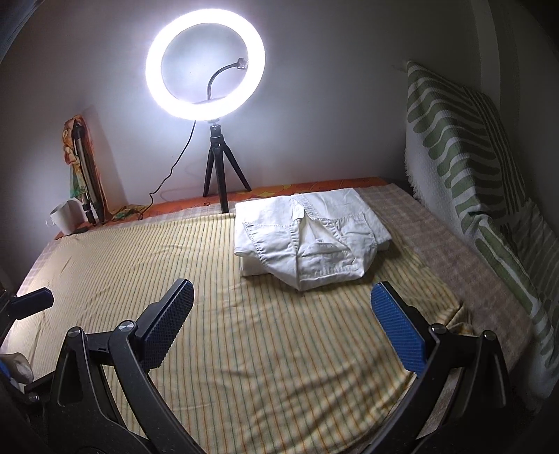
Input: Pixel <189, 364> and pixel <321, 277>: which of them is farther from the lens?
Output: The farther one is pixel <321, 277>.
Input: How far into the scene is pixel <403, 173>, counting from the camera?
Output: The camera is 0.663 m from pixel <403, 173>.
Input: the depth at pixel <229, 121>?
Output: The camera is 0.494 m from pixel <229, 121>.
Input: How far is it from pixel <321, 277> over to pixel <189, 364>?
Output: Somewhere around 0.210 m.
Input: For my depth test, please say which of pixel <434, 317> and pixel <230, 58> is the farther object.
Output: My answer is pixel <230, 58>.
Input: In this picture, how far from the camera is pixel <372, 323>?
Output: It's 0.230 m away.
